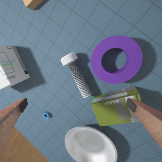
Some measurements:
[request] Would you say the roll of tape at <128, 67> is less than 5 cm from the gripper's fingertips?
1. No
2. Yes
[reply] 1.
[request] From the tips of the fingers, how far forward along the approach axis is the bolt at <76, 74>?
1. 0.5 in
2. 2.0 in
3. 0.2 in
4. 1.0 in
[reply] 2.
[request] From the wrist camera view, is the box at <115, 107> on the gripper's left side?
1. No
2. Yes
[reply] 1.
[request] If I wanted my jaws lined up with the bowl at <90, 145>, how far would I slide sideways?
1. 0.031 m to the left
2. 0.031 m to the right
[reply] 2.
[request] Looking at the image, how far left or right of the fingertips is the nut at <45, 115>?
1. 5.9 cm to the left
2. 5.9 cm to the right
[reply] 1.
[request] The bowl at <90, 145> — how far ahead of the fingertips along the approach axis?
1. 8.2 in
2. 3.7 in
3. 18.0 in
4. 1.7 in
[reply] 4.
